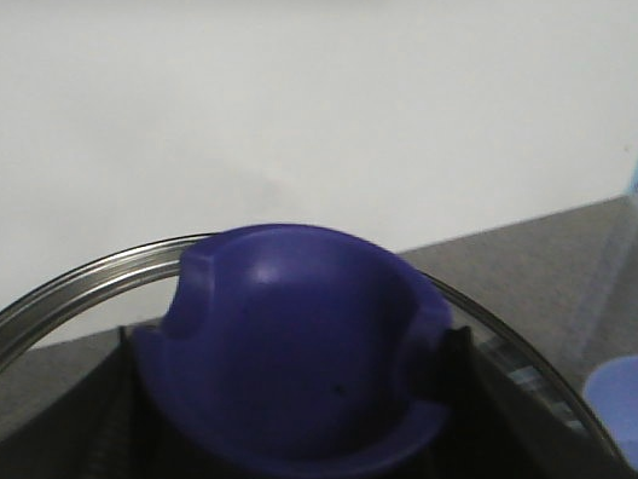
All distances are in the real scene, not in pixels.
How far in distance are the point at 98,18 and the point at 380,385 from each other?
28.9 cm

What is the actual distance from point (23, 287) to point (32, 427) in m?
0.349

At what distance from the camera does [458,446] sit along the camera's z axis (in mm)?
108

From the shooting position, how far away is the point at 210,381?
4.32 inches

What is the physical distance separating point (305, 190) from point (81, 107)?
187mm

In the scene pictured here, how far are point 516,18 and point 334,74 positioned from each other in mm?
178

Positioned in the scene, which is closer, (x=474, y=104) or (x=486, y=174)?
(x=474, y=104)

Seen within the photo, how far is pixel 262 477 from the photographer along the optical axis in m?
0.088

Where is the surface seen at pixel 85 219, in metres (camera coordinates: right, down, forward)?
(-0.153, -0.013, 0.387)

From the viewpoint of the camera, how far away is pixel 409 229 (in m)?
0.572

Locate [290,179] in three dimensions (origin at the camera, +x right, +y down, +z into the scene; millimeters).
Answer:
(-22, -47, 461)

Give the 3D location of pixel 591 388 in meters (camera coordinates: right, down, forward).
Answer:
(0.170, 0.093, 0.387)

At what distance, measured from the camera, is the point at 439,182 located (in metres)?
0.557

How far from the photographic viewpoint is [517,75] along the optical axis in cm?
53.2

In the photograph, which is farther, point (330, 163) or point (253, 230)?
point (330, 163)

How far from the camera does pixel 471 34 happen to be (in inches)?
18.76

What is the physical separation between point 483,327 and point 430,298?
6.9 centimetres

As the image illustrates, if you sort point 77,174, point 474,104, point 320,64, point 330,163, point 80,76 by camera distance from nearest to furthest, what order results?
point 80,76, point 77,174, point 320,64, point 330,163, point 474,104

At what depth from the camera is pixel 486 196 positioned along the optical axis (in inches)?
23.93

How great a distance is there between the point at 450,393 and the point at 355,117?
1.220 feet

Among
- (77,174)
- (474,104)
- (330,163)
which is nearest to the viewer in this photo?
(77,174)

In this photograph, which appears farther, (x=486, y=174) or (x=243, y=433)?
(x=486, y=174)

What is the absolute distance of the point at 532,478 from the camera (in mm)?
90
